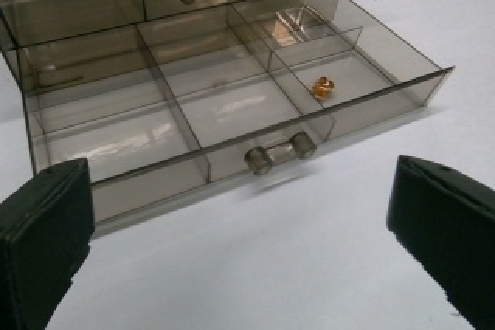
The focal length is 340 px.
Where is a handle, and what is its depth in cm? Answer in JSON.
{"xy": [261, 157], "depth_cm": 15.9}
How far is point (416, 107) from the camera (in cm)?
20.6
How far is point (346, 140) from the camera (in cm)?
19.1
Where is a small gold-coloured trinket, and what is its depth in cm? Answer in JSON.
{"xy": [323, 85], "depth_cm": 20.7}
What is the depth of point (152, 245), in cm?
15.1
